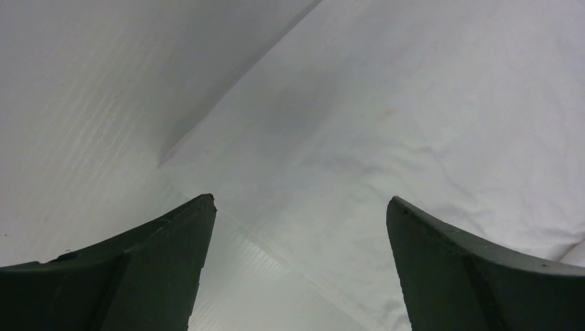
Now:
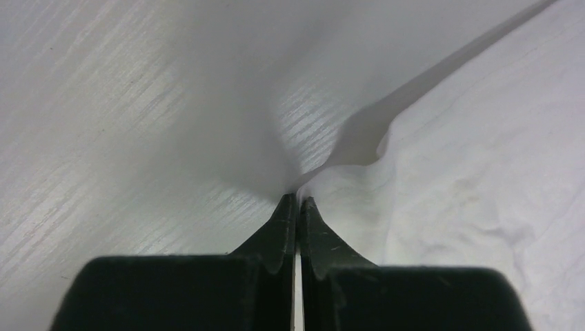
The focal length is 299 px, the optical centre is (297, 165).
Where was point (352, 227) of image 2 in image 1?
[309, 184]
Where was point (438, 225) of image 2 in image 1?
[384, 171]
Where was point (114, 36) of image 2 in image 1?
[101, 68]
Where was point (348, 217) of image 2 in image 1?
[303, 175]
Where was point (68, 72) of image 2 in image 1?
[76, 97]
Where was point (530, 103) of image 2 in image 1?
[413, 55]
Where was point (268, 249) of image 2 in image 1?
on the gripper
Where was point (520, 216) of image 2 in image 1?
[456, 151]
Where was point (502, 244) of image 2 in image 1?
[454, 181]
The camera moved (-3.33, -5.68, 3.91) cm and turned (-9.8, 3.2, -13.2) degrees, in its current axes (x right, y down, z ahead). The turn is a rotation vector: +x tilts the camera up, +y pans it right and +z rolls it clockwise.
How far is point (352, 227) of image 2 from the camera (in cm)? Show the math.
Match in image 1: (309, 184)
Lens distortion: small
Without the rotation = (309, 184) rotated by (9.8, -3.2, 13.2) degrees = (294, 133)
Parallax in y = 133 − 227 = -94 px
Pixels from centre = 133 − 165 = -32 px
Depth = (focal length × move down − pixels from centre × move ahead) / parallax = (299 × (-5.68) − (-32) × 3.91) / (-94) = (-1698.32 − (-125.12)) / (-94) = -1573.2 / (-94) = 16.7 cm
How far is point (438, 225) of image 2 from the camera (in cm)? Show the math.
Match in image 1: (384, 171)
Lens distortion: small
Without the rotation = (384, 171) rotated by (9.8, -3.2, 13.2) degrees = (369, 138)
Parallax in y = 138 − 225 = -87 px
Pixels from centre = 138 − 165 = -27 px
Depth = (focal length × move down − pixels from centre × move ahead) / parallax = (299 × (-5.68) − (-27) × 3.91) / (-87) = (-1698.32 − (-105.57)) / (-87) = -1592.75 / (-87) = 18.3 cm
